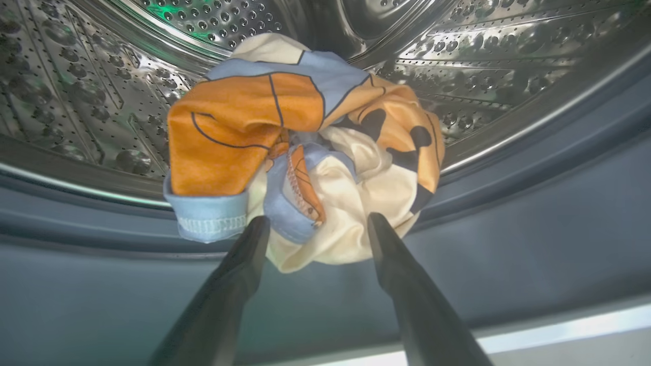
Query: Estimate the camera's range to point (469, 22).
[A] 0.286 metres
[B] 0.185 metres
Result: A
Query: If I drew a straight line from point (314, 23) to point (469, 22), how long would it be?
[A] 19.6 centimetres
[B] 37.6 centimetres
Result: A
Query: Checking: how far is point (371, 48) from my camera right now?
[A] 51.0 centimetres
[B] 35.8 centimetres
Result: B
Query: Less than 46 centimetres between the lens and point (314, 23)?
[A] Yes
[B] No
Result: A
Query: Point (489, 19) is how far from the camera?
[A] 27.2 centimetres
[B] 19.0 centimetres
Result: A
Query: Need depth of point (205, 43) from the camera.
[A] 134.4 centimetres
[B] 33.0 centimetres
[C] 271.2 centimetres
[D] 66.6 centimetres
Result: B
